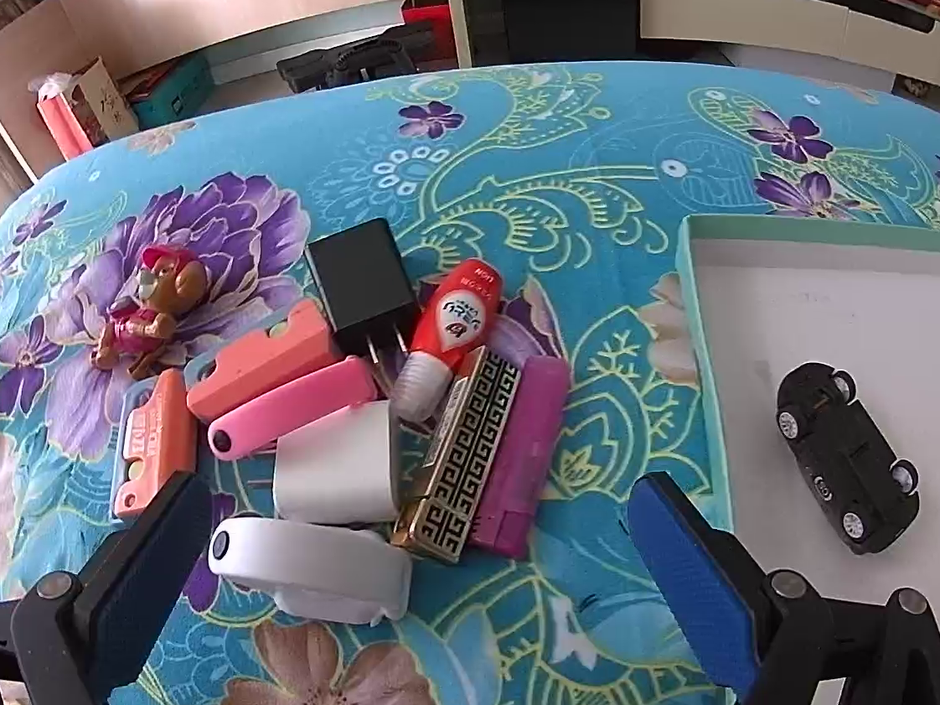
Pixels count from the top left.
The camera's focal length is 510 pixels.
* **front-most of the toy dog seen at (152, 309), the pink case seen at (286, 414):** pink case
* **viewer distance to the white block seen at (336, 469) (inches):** 6.6
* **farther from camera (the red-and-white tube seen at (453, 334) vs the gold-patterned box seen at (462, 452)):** red-and-white tube
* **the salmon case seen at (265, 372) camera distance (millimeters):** 203
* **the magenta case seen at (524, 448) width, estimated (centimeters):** 2.0
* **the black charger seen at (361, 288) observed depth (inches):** 8.5
